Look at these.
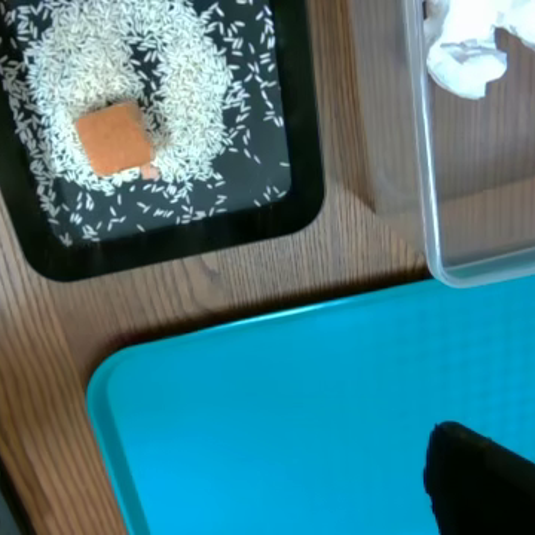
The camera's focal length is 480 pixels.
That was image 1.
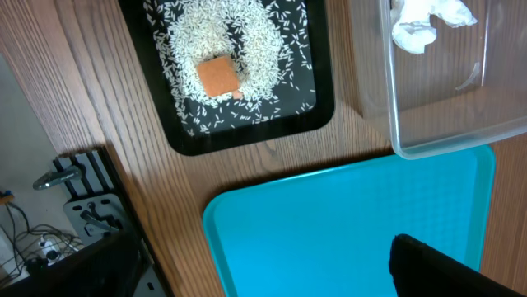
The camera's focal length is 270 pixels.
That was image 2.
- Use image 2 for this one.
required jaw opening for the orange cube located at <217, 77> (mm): 35
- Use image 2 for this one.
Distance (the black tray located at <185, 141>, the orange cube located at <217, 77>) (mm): 90
